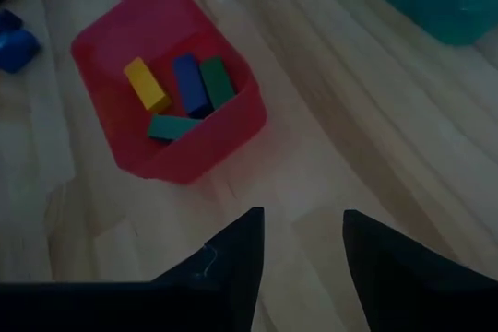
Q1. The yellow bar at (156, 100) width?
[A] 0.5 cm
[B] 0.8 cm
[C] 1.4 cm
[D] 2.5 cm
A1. D

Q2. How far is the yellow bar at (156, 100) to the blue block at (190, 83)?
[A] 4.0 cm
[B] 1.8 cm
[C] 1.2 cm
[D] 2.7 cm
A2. A

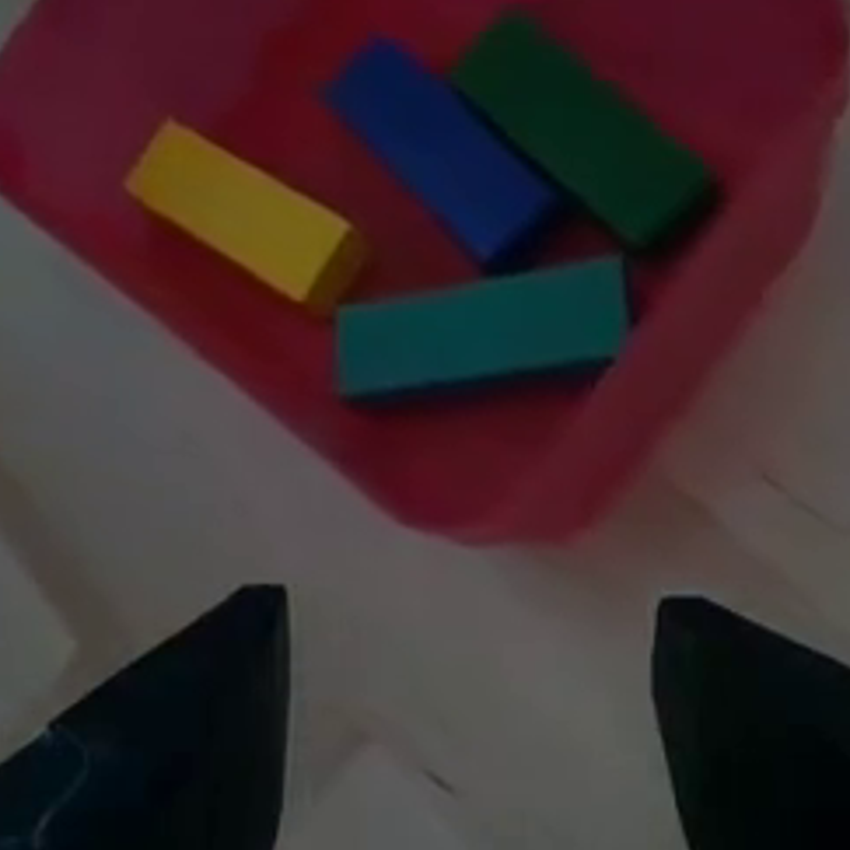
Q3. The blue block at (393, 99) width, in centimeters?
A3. 2.4 cm

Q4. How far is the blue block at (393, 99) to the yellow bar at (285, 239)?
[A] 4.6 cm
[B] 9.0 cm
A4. A

